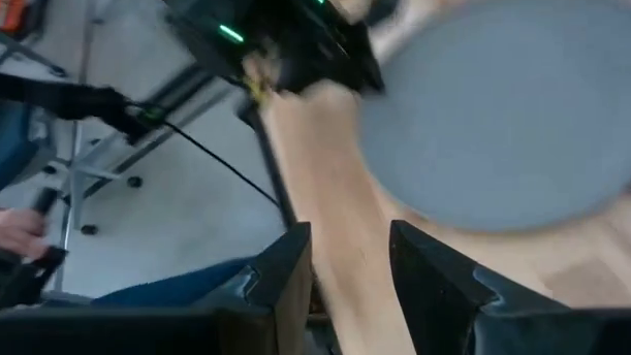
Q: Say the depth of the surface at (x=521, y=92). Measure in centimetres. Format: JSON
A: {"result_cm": 31.5}
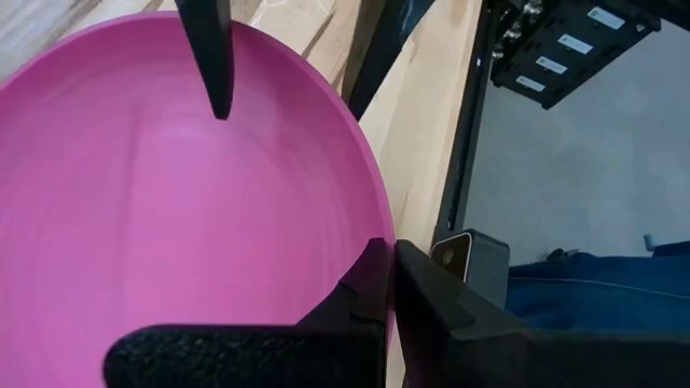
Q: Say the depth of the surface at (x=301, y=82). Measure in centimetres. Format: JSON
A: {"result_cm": 12.0}
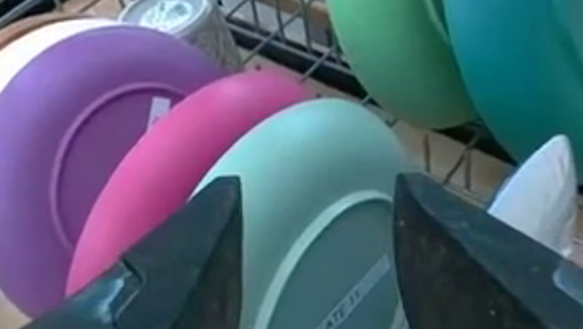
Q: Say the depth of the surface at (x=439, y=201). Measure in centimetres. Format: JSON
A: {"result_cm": 9.5}
